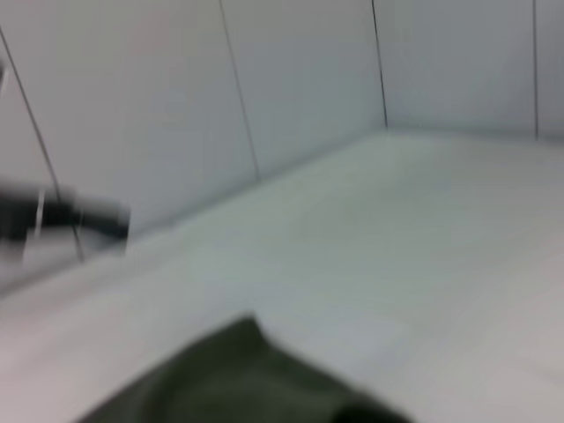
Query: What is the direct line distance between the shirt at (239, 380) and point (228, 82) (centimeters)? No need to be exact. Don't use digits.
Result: Sixty-eight centimetres.
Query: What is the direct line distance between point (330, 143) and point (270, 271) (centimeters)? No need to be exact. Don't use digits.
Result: Fifty-eight centimetres.
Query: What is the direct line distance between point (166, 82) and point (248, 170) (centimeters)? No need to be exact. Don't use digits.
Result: Twenty-five centimetres.
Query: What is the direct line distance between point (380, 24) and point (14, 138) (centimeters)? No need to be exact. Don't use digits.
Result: Eighty-one centimetres.
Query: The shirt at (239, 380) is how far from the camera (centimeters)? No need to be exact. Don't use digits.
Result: Fifty-three centimetres.
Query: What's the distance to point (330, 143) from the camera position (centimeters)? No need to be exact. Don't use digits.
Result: One hundred twenty-six centimetres.
